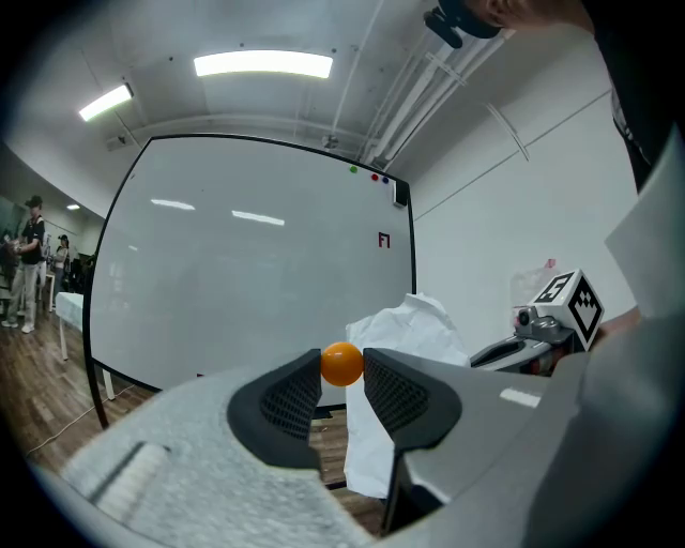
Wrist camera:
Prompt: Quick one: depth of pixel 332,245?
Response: 50.4 centimeters

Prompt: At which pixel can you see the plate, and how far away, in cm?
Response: I can't answer that: there isn't a plate in the photo.

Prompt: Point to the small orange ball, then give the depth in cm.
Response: 343,363, 9.7 centimeters

